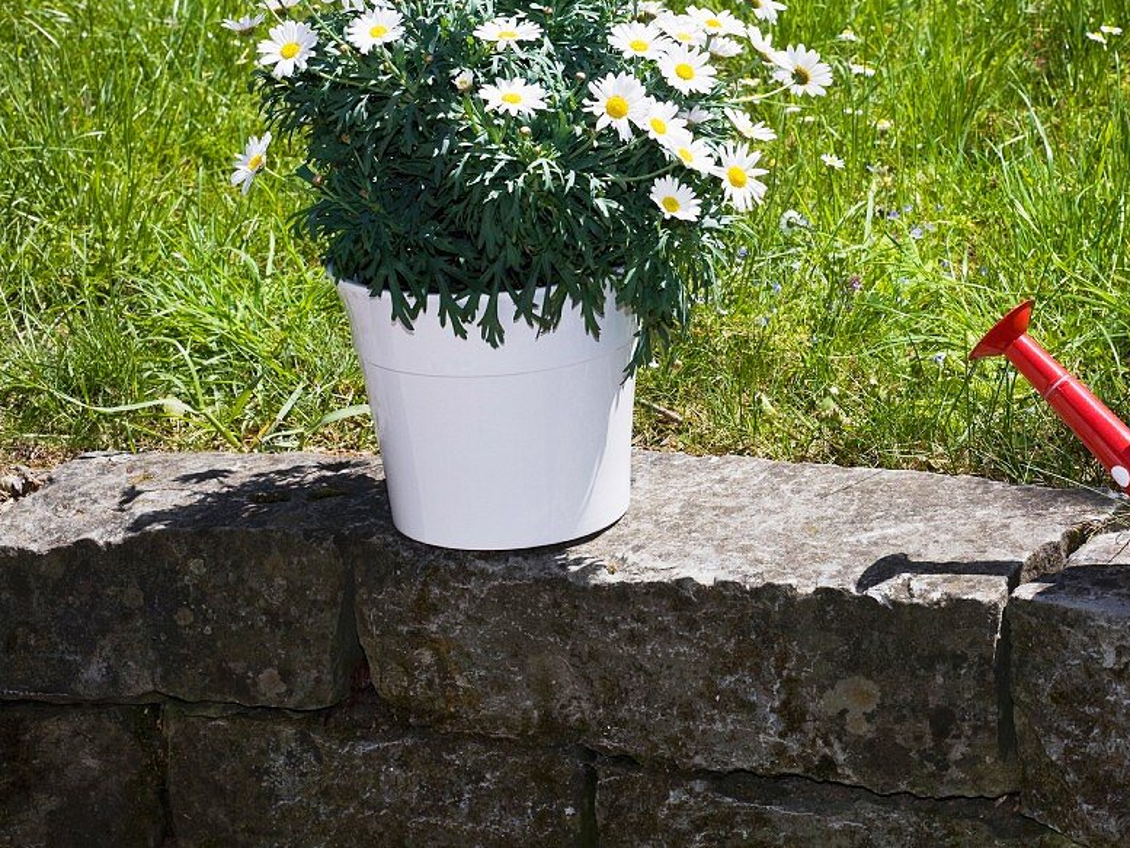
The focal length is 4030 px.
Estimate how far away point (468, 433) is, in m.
2.640
